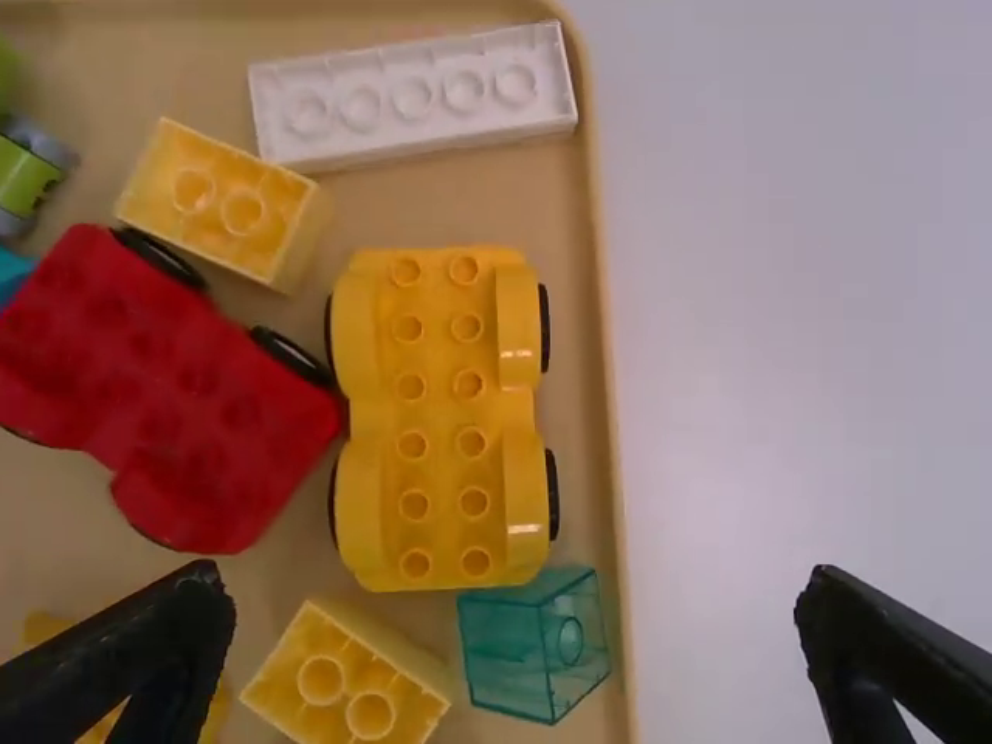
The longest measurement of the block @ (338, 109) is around 9.6 cm.
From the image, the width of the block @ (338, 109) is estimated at 3.3 cm.
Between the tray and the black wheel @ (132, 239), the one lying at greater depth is the tray.
